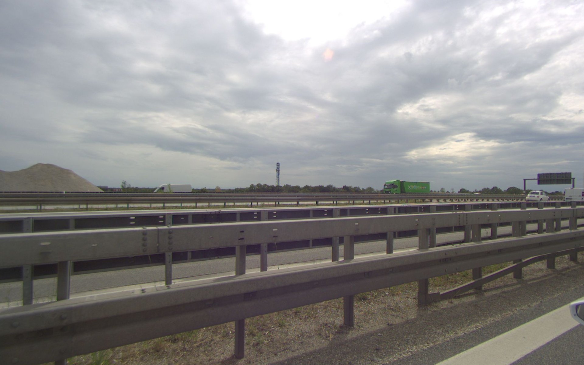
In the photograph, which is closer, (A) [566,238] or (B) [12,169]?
(A) [566,238]

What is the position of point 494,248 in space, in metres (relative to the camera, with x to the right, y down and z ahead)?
(2.98, 0.91, 4.44)

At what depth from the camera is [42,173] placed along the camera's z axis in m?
64.5

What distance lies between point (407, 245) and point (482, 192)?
37.7 metres

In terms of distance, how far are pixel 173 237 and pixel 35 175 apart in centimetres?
7582

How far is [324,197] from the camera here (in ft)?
82.9

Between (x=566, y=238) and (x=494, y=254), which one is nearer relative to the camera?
(x=494, y=254)

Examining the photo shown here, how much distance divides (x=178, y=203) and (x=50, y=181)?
6073 cm

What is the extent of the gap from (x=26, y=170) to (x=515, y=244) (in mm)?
85241

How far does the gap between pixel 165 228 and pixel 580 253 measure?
9.11 m

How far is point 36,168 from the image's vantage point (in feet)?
215

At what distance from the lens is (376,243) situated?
8051 mm

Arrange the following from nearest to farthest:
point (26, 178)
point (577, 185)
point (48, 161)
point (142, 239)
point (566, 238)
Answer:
point (566, 238)
point (142, 239)
point (577, 185)
point (26, 178)
point (48, 161)

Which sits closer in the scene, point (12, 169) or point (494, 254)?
point (494, 254)

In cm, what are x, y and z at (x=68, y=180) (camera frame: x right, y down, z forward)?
(-4972, -88, 6599)

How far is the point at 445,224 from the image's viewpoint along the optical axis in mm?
4141

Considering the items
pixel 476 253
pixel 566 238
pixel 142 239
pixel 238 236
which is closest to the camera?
pixel 476 253

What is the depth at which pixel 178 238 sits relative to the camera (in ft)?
27.0

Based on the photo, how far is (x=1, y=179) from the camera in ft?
197

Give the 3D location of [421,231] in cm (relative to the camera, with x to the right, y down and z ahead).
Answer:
(172, 61, 407)

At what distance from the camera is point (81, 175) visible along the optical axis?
7035cm

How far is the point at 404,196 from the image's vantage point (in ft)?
102

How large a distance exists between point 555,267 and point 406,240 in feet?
10.8
